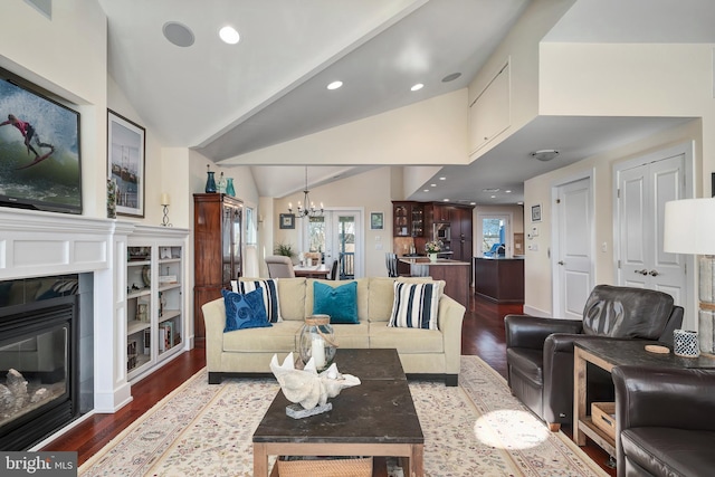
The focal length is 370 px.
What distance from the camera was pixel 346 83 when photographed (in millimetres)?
3811

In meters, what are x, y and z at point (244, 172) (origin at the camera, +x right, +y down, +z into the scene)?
(-2.25, -1.31, 7.35)

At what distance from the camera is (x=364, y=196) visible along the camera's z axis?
9.71 metres

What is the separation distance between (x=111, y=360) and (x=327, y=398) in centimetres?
190

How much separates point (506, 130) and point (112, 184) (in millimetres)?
3583

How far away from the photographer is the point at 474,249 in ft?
33.9

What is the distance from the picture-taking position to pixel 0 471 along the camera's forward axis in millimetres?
1895

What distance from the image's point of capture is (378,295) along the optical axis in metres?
3.69

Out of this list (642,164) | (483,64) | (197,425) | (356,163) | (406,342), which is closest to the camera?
(197,425)

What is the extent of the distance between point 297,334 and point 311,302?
164cm

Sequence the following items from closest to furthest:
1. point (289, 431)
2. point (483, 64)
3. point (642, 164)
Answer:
point (289, 431) < point (642, 164) < point (483, 64)

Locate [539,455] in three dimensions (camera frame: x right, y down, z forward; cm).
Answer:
(102, 122, 209)

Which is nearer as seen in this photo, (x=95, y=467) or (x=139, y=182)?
(x=95, y=467)

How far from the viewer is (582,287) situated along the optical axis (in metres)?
4.77

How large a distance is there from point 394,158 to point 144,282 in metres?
3.48

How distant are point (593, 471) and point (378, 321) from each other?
6.74 feet

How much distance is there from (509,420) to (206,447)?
1.94 meters

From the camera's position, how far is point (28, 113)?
7.34 ft

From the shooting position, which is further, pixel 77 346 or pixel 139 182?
pixel 139 182

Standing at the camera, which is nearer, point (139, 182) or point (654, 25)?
point (654, 25)

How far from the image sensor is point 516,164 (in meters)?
5.04

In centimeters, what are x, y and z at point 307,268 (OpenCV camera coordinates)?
(-91, 55, 682)

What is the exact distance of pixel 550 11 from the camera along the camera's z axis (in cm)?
285
